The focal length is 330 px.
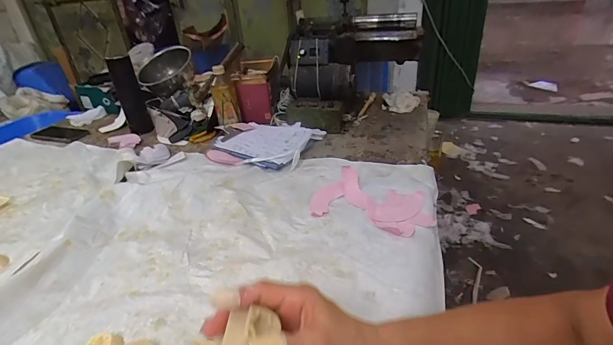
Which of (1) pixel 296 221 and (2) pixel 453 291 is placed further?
(2) pixel 453 291

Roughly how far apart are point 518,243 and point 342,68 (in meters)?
1.160

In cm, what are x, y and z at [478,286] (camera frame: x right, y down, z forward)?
(64.8, 42.8, 125.5)

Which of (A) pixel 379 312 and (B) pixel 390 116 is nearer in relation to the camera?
(A) pixel 379 312

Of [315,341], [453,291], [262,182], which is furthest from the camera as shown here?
[453,291]

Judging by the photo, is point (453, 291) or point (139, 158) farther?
point (453, 291)

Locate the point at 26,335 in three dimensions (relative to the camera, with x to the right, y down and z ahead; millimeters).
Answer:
(-359, 209, 426)

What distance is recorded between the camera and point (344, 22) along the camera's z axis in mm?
840

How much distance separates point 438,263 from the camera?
0.487 m

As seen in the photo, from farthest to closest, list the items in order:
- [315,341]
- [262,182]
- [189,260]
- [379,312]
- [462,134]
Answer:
[462,134] → [262,182] → [189,260] → [379,312] → [315,341]

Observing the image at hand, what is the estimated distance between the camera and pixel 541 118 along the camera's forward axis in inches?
94.98

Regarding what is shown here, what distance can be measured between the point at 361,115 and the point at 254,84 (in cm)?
31.3

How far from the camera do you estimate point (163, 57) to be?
1058 mm

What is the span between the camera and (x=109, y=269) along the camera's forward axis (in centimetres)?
51.7

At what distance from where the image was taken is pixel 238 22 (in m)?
2.416

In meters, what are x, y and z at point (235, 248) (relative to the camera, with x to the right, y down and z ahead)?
(-0.115, 0.122, 0.535)

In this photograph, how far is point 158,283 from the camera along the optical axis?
0.487 metres

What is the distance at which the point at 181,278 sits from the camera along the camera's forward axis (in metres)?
0.495

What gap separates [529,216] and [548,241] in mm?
185

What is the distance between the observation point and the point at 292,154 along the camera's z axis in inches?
29.56

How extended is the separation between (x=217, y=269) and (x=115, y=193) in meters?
0.296

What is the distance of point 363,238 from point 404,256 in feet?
0.237

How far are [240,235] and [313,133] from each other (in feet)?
1.245
